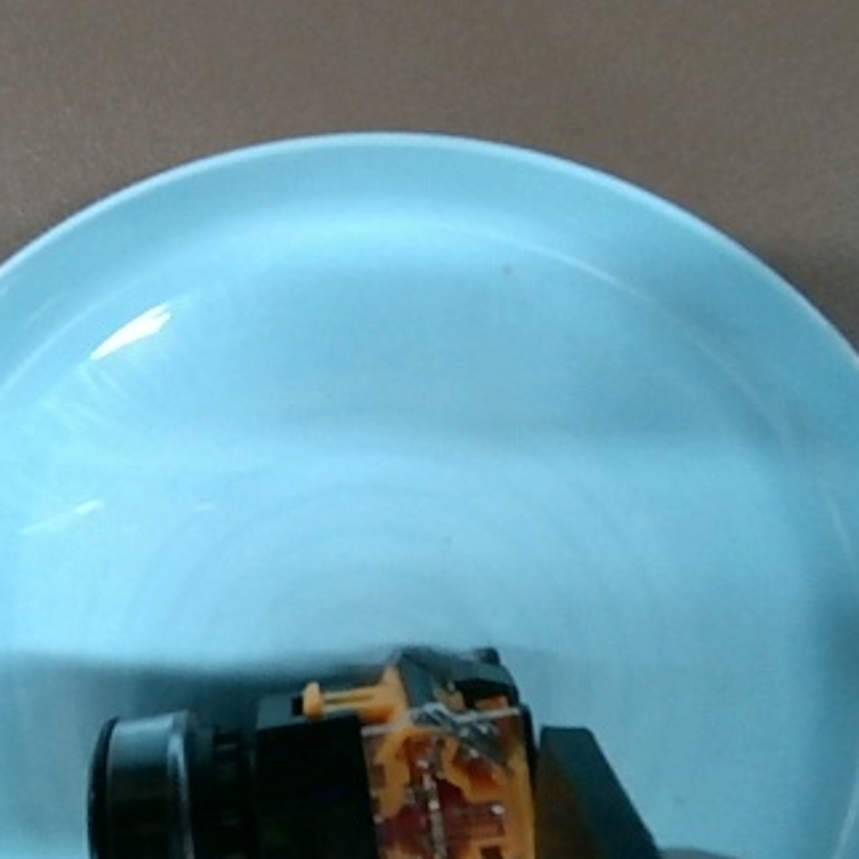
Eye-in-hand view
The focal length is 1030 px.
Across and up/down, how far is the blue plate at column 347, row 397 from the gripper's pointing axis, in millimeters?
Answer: Right by 18 mm, up by 61 mm.
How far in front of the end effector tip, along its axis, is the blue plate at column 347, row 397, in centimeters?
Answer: 0.9 cm.
